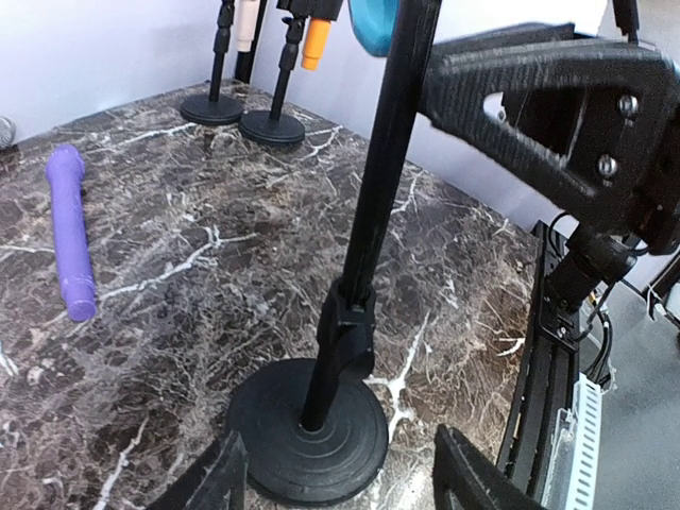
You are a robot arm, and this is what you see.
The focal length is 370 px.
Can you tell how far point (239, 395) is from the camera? It's 234 millimetres away.
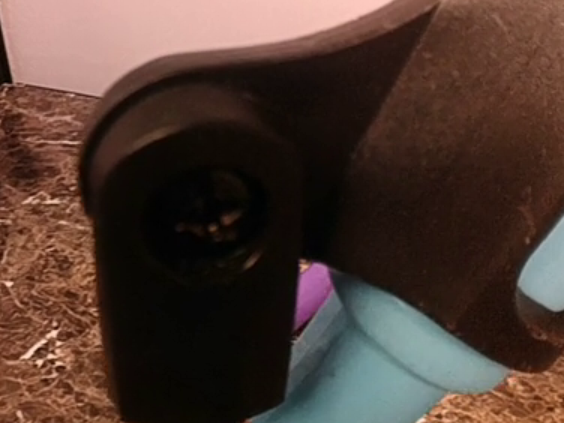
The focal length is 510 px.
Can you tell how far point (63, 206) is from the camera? It's 505 millimetres away.
